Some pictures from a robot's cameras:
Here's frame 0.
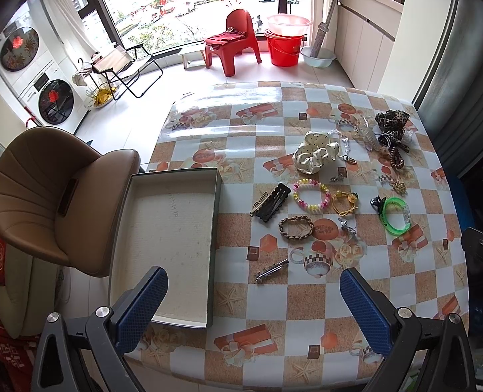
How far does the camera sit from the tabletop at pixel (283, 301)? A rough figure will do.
299 mm
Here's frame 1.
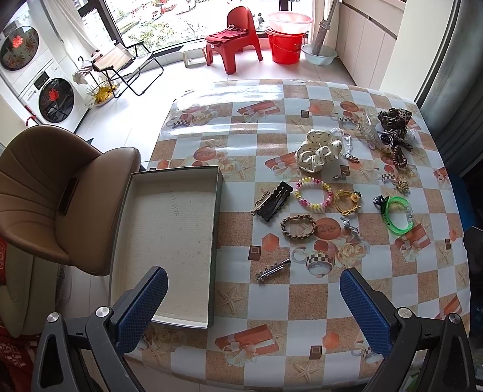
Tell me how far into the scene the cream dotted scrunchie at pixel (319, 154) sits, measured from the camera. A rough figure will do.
371 mm
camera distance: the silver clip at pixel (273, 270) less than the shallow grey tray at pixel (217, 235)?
Yes
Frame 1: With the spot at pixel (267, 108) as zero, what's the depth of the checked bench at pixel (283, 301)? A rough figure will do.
-187 mm
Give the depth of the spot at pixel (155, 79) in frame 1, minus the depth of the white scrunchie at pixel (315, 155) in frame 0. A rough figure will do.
1341 mm
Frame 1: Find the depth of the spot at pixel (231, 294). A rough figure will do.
315 mm
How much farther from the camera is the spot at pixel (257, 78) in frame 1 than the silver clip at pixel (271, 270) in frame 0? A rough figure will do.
1135 mm
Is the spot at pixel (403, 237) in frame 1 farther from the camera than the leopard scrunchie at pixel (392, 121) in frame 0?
No
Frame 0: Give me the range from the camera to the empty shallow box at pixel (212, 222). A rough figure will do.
343 mm
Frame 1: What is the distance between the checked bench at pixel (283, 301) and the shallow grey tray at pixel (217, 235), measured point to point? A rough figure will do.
165 mm
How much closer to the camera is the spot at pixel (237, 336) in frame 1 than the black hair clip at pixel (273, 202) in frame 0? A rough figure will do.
98 mm
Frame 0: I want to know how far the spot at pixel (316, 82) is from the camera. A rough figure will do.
1392 mm
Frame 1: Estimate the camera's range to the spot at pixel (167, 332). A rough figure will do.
290 mm
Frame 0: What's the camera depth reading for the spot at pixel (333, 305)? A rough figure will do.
282 mm
